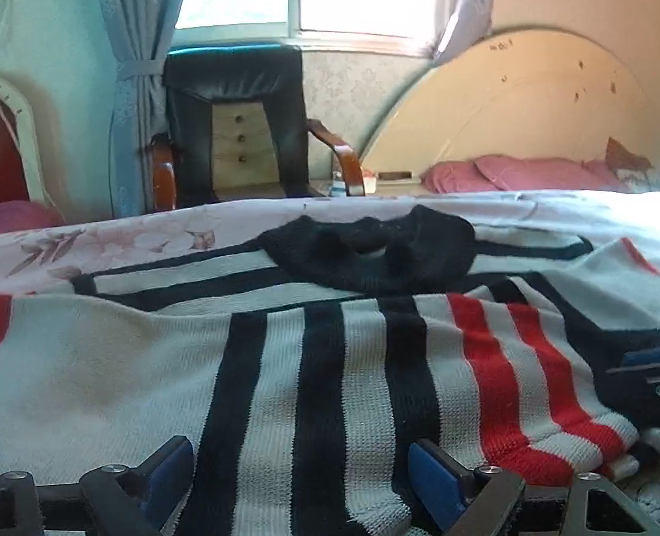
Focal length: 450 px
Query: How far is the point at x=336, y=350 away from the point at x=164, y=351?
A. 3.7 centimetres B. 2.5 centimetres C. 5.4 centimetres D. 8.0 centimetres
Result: D
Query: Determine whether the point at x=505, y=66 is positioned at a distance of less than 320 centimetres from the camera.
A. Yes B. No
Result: A
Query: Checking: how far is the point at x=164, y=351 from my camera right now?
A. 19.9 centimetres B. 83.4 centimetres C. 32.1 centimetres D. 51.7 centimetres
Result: A
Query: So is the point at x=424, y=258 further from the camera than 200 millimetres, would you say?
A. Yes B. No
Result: A
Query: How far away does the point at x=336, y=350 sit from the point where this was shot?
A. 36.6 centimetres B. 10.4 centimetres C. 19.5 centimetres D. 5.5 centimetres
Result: C
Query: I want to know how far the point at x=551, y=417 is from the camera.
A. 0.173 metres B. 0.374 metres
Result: A
